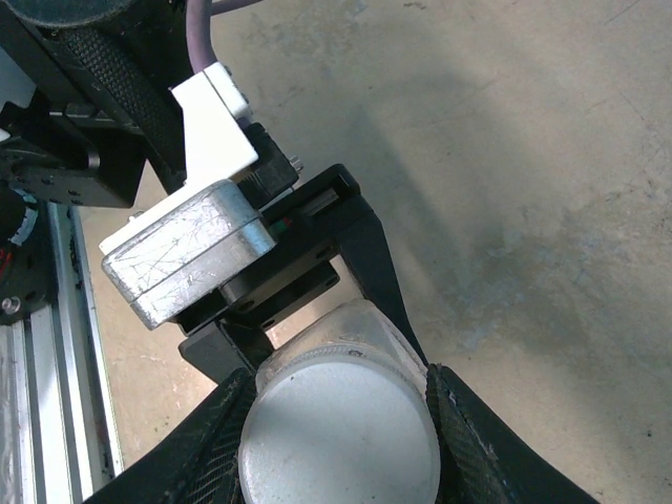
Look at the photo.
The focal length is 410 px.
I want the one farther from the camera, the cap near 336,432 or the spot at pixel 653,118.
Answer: Farther: the spot at pixel 653,118
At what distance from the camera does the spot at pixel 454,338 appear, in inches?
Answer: That's 10.3 inches.
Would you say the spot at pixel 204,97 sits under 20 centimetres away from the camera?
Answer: yes
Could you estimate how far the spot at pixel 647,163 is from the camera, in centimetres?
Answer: Somewhere near 26.9 centimetres.
